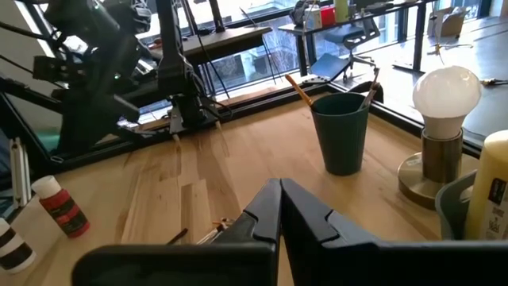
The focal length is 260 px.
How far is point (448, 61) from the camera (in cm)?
292.5
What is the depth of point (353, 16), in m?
2.186
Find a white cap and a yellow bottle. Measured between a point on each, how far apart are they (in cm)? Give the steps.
White cap: pixel (46, 187), depth ≈ 35.4 cm
Yellow bottle: pixel (487, 211), depth ≈ 18.0 cm
Gap across the image ≈ 45.9 cm
Depth gap = 35.4 - 18.0 = 17.4 cm
Straight-line distance = √(gap across the image² + depth gap²) = √(45.9² + 17.4²) = 49.1 cm
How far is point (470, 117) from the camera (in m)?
1.930
